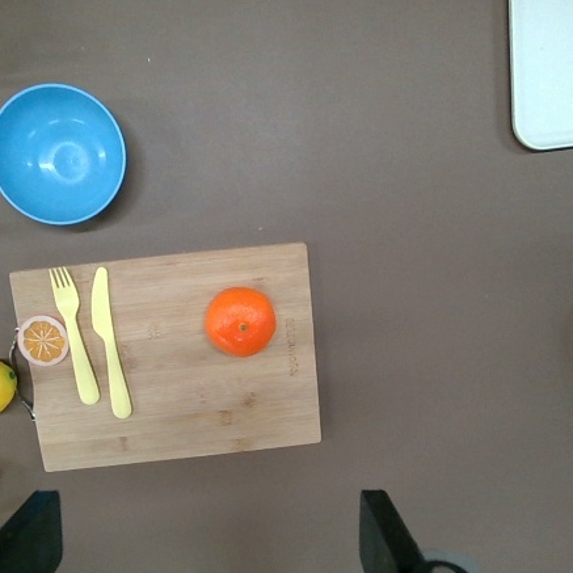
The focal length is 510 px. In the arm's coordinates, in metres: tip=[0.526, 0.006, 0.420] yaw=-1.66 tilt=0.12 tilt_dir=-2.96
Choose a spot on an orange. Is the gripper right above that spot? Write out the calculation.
Orange: at (241, 323)
Where the gripper would land: (222, 298)
Error right in the picture ≈ 0.019 m
Error up in the picture ≈ -0.022 m
Picture right, in the arm's axes = (cos(yaw), sin(yaw)) = (cos(-1.66), sin(-1.66)) = (-0.089, -0.996)
Picture up, in the arm's axes = (-sin(yaw), cos(yaw)) = (0.996, -0.089)
Move = error right × picture right + error up × picture up = 0.019 × (-0.089, -0.996) + (-0.022) × (0.996, -0.089) = (-0.024, -0.017) m
Goal = tip + move = (0.526, 0.006) + (-0.024, -0.017) = (0.502, -0.011) m
Distance to move = √((-0.024)² + (-0.017)²) = 0.029 m
Lined up (within 0.02 m)? 0.029 ≥ 0.02, so no
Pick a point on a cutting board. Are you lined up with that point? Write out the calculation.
Cutting board: at (203, 401)
Where the gripper would land: (222, 298)
Error right in the picture ≈ -0.026 m
Error up in the picture ≈ -0.128 m
Picture right, in the arm's axes = (cos(yaw), sin(yaw)) = (cos(-1.66), sin(-1.66)) = (-0.089, -0.996)
Picture up, in the arm's axes = (-sin(yaw), cos(yaw)) = (0.996, -0.089)
Move = error right × picture right + error up × picture up = -0.026 × (-0.089, -0.996) + (-0.128) × (0.996, -0.089) = (-0.125, 0.037) m
Goal = tip + move = (0.526, 0.006) + (-0.125, 0.037) = (0.401, 0.043) m
Distance to move = √((-0.125)² + 0.037²) = 0.130 m
Lined up (within 0.02 m)? 0.130 ≥ 0.02, so no
